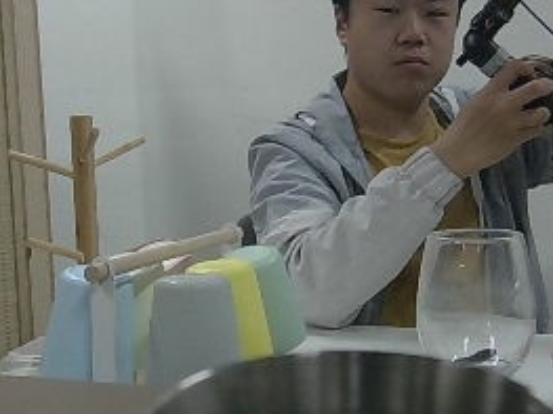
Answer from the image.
Between pixel (78, 213) and pixel (308, 230), the nearer to the camera turns out to be pixel (78, 213).
The distance from pixel (11, 78) to pixel (308, 230) is 91.7 centimeters.
Pixel (377, 196) appears at a camera distance of 118.3 centimeters.
